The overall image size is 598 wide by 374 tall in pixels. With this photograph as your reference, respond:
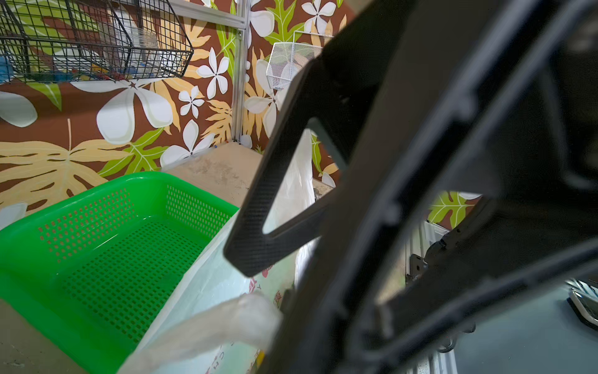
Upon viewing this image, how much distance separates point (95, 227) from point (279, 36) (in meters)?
0.69

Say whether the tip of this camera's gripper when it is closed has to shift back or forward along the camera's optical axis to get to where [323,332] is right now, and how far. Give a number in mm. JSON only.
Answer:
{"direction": "back", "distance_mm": 54}

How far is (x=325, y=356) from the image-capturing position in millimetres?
43

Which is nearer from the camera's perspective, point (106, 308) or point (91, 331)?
point (91, 331)

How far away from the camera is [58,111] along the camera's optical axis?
400 mm

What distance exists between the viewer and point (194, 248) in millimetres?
438

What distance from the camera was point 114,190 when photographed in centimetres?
40.3

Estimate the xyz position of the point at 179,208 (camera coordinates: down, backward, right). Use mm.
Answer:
(51, -460, -259)

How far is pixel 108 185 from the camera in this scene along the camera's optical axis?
1.298 ft

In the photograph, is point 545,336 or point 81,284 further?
point 545,336

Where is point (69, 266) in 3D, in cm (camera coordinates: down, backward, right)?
(13.2, -35.7, -38.8)

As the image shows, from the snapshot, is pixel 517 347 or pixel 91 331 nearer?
pixel 91 331

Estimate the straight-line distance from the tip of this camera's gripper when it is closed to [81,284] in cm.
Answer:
44.1

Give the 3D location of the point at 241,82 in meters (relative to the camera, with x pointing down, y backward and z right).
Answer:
(-0.365, -0.806, -0.213)

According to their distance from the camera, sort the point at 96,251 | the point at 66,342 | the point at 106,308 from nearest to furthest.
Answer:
the point at 66,342, the point at 106,308, the point at 96,251

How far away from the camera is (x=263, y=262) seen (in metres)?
0.08

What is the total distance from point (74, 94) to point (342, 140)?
57.7cm

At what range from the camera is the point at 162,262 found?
0.40 m

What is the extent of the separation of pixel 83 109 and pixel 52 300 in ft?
1.11

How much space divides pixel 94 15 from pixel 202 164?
385mm

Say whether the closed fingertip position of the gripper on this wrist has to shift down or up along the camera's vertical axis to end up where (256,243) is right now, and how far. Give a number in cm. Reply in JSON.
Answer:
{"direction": "up", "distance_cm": 2.9}

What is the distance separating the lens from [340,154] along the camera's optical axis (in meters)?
0.09

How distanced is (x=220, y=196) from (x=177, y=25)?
0.42 m

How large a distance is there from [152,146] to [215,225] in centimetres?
34.5

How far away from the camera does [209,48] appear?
0.65 metres

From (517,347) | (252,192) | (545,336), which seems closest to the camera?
(252,192)

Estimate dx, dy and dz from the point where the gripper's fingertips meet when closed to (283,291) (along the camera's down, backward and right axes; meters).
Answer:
(0.083, -0.182, -0.018)
